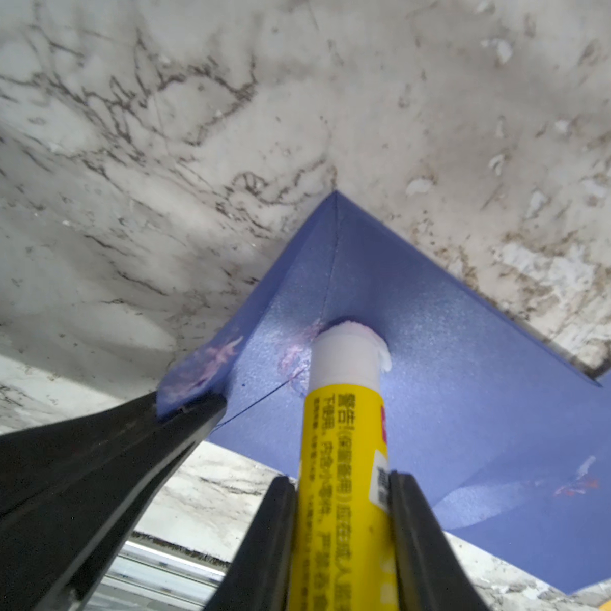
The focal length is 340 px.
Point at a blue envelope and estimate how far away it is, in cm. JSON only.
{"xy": [567, 469], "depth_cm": 14.4}
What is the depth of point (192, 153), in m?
0.096
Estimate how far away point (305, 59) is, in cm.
8.4
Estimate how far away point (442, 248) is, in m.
0.104
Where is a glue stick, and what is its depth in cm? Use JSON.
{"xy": [343, 552], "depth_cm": 6.3}
